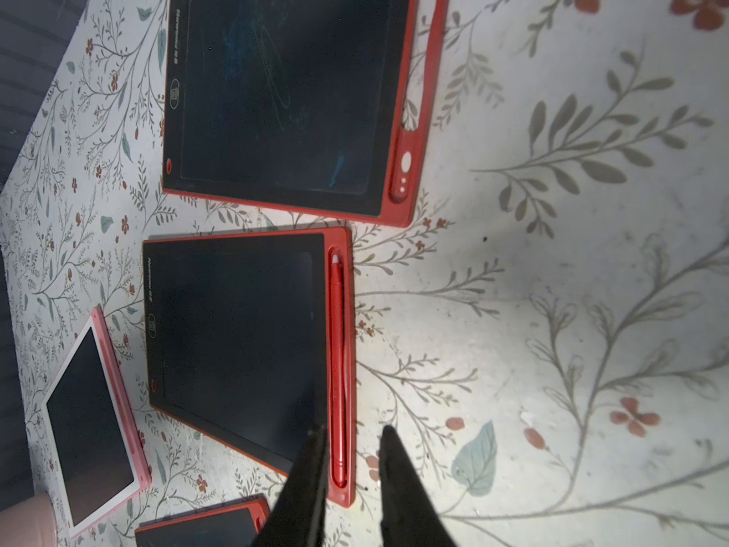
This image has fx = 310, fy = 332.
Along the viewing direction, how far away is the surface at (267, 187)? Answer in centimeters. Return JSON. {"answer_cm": 18.7}
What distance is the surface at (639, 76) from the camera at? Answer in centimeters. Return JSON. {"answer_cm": 10.2}
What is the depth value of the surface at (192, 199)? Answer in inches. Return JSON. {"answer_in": 9.3}
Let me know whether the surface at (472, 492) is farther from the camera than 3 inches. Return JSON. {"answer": true}
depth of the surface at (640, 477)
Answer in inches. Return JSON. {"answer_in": 4.3}
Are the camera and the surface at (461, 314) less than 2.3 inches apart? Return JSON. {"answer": false}
